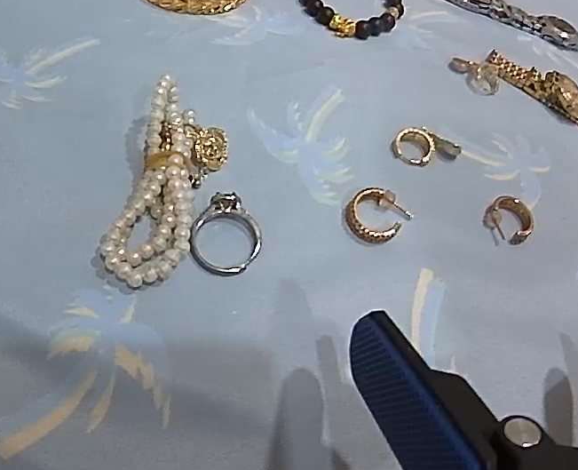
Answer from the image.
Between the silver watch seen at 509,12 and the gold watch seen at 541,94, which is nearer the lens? the gold watch
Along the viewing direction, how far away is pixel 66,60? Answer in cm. roughly 19.1 cm
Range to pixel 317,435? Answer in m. roughly 0.129 m
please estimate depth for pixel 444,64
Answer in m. roughly 0.233 m
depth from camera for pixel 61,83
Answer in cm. roughly 18.3 cm
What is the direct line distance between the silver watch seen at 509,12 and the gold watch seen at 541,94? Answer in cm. roughly 6.7 cm
